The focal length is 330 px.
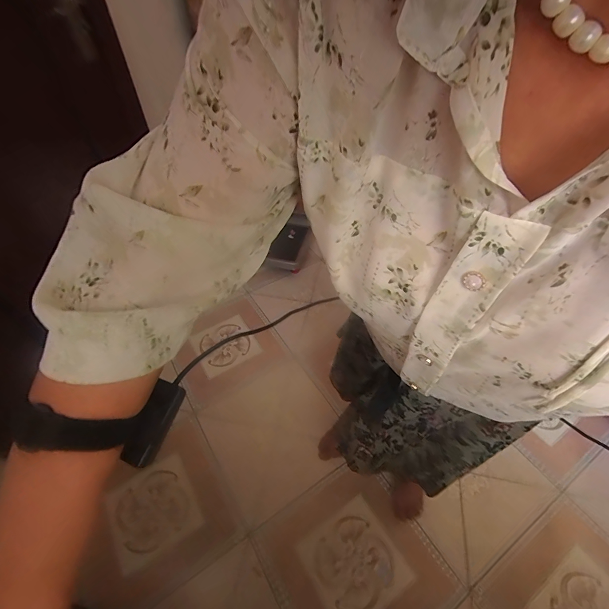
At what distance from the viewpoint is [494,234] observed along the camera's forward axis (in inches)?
7.15

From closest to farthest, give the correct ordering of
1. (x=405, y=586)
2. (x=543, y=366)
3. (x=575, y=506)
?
(x=543, y=366)
(x=405, y=586)
(x=575, y=506)

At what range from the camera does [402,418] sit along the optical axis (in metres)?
0.602

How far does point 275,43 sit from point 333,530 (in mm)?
1129

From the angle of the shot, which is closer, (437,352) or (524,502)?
(437,352)

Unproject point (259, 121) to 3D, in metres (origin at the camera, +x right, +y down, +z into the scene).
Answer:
(-0.026, -0.107, 0.193)

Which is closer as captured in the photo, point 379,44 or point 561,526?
point 379,44

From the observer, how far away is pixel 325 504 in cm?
100.9

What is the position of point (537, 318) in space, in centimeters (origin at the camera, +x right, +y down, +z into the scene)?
(13.4, 0.8, 18.9)

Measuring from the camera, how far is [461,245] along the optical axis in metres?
0.199

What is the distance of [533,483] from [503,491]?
0.099m

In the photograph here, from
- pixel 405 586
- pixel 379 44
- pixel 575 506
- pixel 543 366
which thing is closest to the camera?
pixel 379 44

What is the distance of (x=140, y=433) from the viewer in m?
0.269

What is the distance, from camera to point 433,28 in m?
0.142

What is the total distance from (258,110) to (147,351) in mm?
173

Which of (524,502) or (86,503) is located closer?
(86,503)

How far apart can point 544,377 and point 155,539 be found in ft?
4.037

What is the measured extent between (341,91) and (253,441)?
1.189 metres

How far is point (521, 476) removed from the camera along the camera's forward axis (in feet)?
3.365

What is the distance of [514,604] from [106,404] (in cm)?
115.1

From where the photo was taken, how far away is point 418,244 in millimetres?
219

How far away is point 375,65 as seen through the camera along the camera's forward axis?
16.4 cm

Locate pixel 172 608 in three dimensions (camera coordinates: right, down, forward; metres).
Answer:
(-0.338, 0.781, 0.845)
